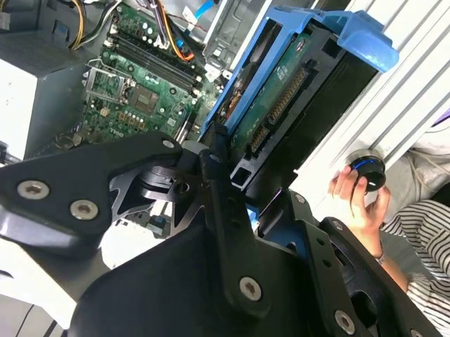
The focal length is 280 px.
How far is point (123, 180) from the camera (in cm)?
9.0
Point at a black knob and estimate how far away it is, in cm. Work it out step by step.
Position in the image: (366, 161)
Edge pixels: (357, 151), (382, 186)
Size in the image = √((382 − 357)² + (186 − 151)²) = 43 px
True size ≈ 7.4 cm
Depth = focal length × true size ÷ size in the image = 280 × 7.4 ÷ 43 = 48.2 cm
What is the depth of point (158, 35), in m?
0.417
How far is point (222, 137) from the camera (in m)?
0.151
